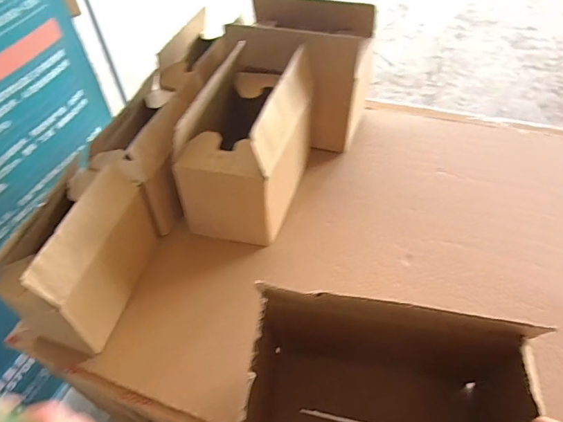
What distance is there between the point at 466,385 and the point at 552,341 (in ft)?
0.475

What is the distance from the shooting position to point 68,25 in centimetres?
82.8

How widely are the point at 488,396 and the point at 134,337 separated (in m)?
0.440

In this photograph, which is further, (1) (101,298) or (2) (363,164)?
(2) (363,164)

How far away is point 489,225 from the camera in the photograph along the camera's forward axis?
66.2 cm

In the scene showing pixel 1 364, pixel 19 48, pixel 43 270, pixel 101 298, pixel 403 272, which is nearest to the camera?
pixel 43 270

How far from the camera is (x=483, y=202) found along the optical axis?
696mm

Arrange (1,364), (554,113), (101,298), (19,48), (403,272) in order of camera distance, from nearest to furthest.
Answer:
(101,298), (403,272), (19,48), (1,364), (554,113)

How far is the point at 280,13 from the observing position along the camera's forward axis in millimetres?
729

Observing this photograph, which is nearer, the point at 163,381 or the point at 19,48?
the point at 163,381

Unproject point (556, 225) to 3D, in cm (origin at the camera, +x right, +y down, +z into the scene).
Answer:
(42.4, 2.2, 66.4)

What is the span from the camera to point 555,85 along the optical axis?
2.217m

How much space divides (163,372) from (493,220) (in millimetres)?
546

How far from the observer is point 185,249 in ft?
2.134

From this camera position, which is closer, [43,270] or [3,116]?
[43,270]

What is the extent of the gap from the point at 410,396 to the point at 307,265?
22.0 cm

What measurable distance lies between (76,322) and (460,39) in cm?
266.5

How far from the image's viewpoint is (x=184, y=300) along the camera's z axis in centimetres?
59.9

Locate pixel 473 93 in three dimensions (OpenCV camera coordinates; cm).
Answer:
(96.2, -59.6, 213.1)

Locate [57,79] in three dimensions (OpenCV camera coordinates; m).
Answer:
(-0.477, -0.279, 0.835)

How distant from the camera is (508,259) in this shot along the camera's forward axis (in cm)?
61.9

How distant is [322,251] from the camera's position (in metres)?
0.640

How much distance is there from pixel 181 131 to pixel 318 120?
28.5cm
